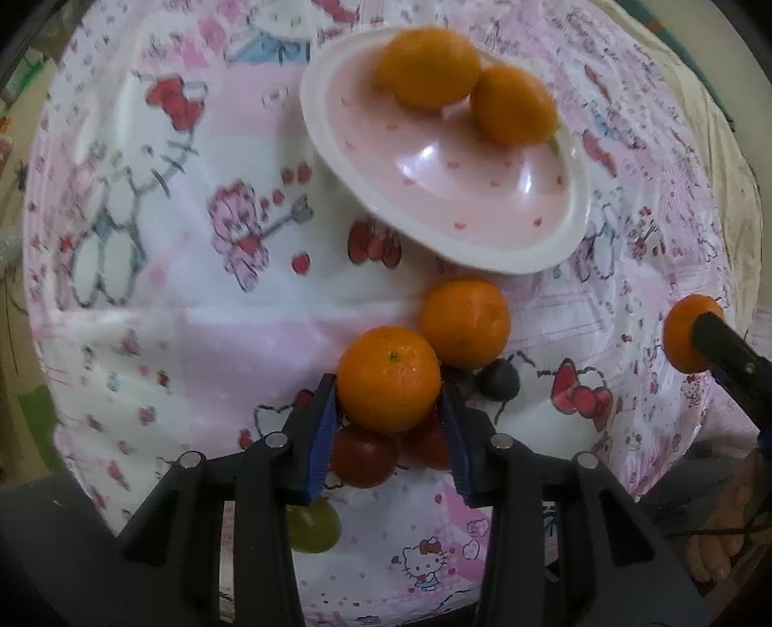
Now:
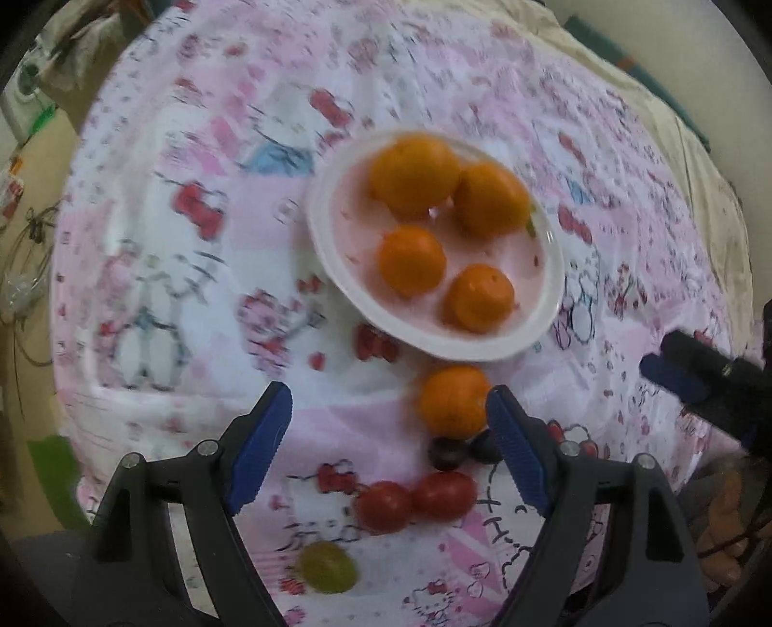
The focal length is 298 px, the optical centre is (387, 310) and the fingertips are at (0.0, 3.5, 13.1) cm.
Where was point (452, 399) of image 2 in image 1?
[462, 318]
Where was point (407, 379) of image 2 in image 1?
[409, 289]
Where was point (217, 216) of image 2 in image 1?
[195, 107]
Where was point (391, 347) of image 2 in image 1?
[393, 250]
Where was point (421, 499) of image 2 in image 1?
[416, 441]
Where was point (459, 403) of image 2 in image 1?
[470, 324]
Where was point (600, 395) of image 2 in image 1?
[618, 339]
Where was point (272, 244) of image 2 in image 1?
[256, 132]
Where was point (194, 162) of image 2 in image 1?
[175, 59]
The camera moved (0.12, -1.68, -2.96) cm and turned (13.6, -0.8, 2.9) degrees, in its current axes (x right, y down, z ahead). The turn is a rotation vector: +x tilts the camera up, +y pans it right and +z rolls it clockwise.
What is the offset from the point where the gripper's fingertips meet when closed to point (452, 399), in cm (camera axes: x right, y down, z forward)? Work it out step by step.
In image 1: (462, 318)
Lens distortion: small
Corrected for the turn = (462, 318) rotated by (-13.6, 0.8, -2.9) degrees = (471, 387)
Parallax in x = 471 - 452 = 19 px
Pixels from centre = 471 - 387 = 84 px
Depth = (focal length * move right - pixels from centre * move ahead) / parallax = (298 * 0.12 - 84 * (-2.96)) / 19 = (35.76 - (-248.64)) / 19 = 284.4 / 19 = 15.0 cm
Right of the camera ≈ 3.4 cm
Down from the camera ≈ 4.7 cm
Offset = (right, down, depth) - fingertips = (3.4, 4.7, 15.0) - (0.0, 3.5, 13.1) = (3.4, 1.2, 1.9) cm
If I closed now, would that point be between the fingertips? no
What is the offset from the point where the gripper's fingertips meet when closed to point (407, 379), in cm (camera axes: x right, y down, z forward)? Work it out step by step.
In image 1: (409, 289)
Lens distortion: small
Corrected for the turn = (409, 289) rotated by (-13.6, 0.8, -2.9) degrees = (414, 359)
Parallax in y = 359 - 379 = -20 px
Pixels from centre = 359 - 310 = 49 px
Depth = (focal length * move down - pixels from centre * move ahead) / parallax = (298 * (-1.68) - 49 * (-2.96)) / (-20) = (-500.64 - (-145.04)) / (-20) = -355.6 / (-20) = 17.8 cm
Right of the camera = (x - centre x) * depth / focal length = (407 - 387) * 17.8 / 298 = 1.2 cm
Down from the camera = (y - centre y) * depth / focal length = (379 - 310) * 17.8 / 298 = 4.1 cm
Offset = (right, down, depth) - fingertips = (1.2, 4.1, 17.8) - (0.0, 3.5, 13.1) = (1.2, 0.6, 4.7) cm
If I closed now, would that point be between the fingertips? no
